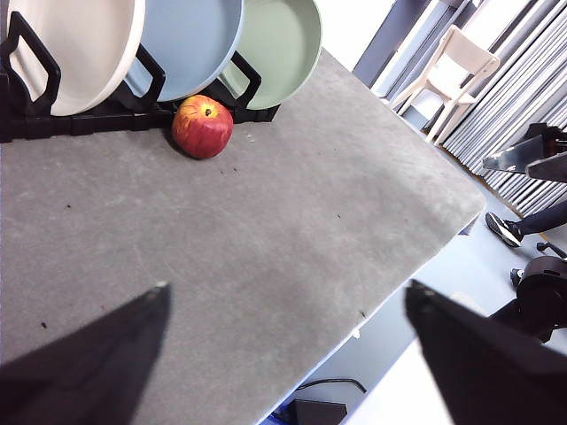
Q1. In a per-half count of items, which half's total, right or left, does the rack at (27, 119) not add to?
A1. right

Q2. Should the gripper head left in the camera's view if it wants to get sideways closer to the apple?
A2. yes

